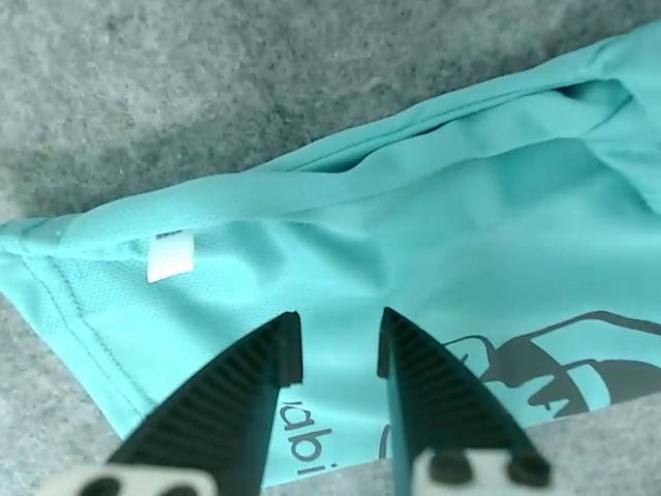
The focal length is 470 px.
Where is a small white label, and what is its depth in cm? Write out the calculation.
Pixel: (170, 255)
Edges: (148, 256), (193, 256)
Span in the image = 193 - 148 = 45 px
Real span ~ 1.2 cm
Distance = focal length * real span / span in the image = 470 * 1.2 / 45 = 12.5 cm
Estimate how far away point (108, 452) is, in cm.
20.5
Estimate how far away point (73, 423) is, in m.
0.196
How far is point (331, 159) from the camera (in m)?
0.137
